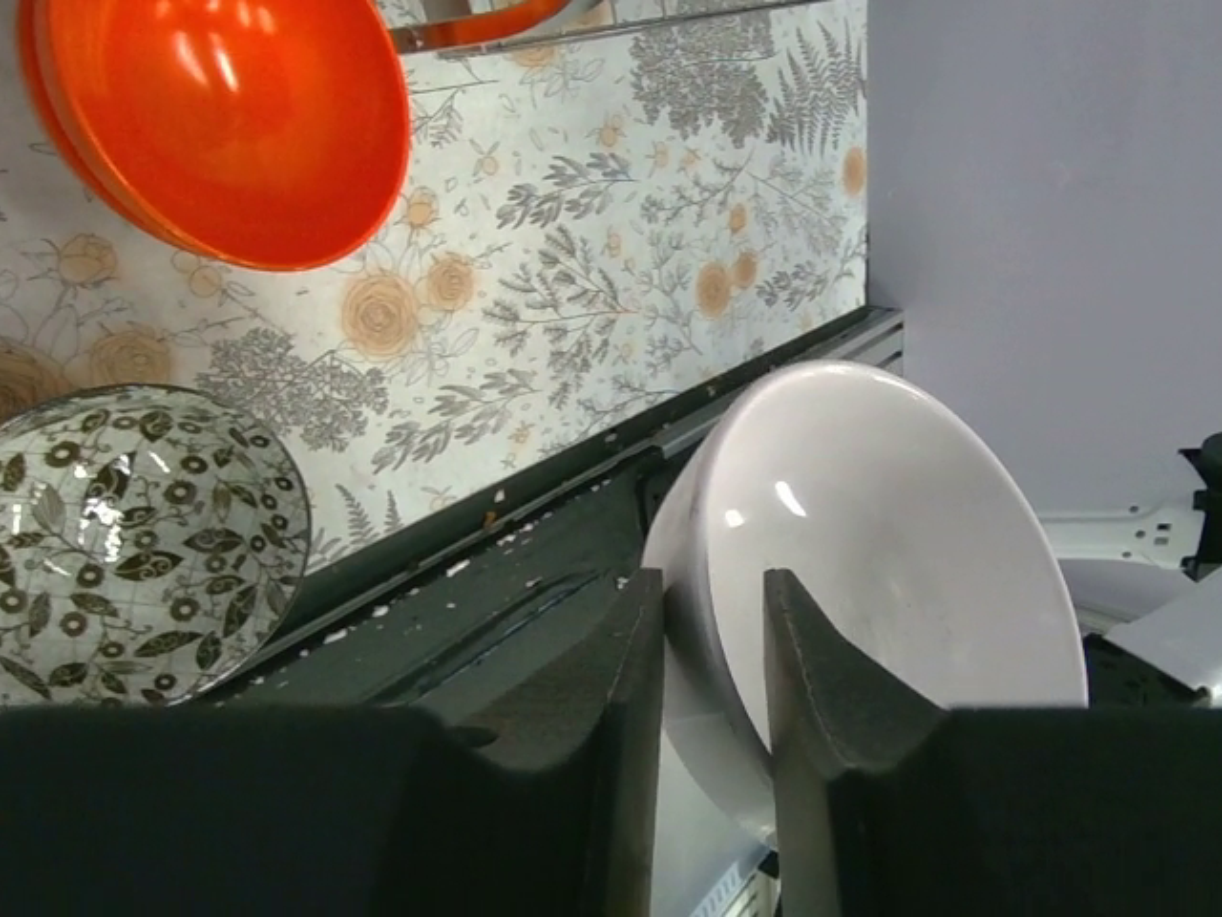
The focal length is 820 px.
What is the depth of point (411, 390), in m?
0.410
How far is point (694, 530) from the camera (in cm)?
14.0
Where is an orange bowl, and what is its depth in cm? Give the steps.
Location: (226, 100)
Endpoints: (65, 135), (409, 135)
Apparent span = 409 - 65 = 344 px
Real span ≈ 10.7 cm
Distance from the camera = focal length × real span / apparent span = 820 × 10.7 / 344 = 25.5 cm
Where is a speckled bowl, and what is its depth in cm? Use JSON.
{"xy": [113, 520], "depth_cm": 30.9}
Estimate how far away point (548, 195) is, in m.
0.454
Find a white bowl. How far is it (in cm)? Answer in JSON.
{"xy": [844, 488], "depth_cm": 20.2}
